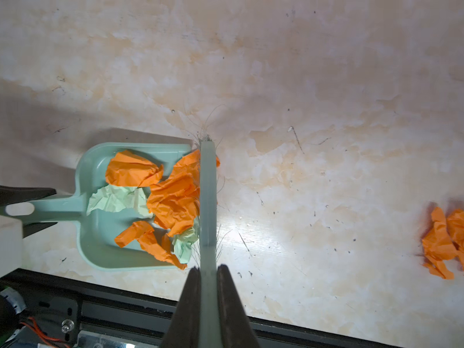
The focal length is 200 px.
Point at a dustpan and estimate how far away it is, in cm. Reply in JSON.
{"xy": [99, 226], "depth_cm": 24.9}
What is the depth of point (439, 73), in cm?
22.4
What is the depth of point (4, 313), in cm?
23.7
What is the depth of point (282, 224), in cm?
24.7
